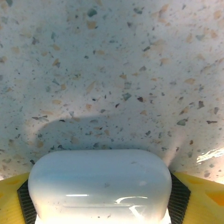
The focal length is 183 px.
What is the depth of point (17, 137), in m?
0.083
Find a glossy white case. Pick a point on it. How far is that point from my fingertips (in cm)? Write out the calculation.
Where the fingertips would meet: pixel (102, 181), depth ≈ 9.3 cm
Glossy white case: pixel (99, 184), depth ≈ 7.1 cm
Forward = object depth − fingertip depth = 7.1 − 9.3 = -2.2 cm
Right of the fingertips ≈ -0.2 cm
Down from the fingertips ≈ -0.7 cm
Total distance = √(forward² + right² + down²) = √((-2.2)² + (-0.2)² + (-0.7)²) = 2.3 cm
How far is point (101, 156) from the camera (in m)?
0.076
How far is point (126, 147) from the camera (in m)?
0.083
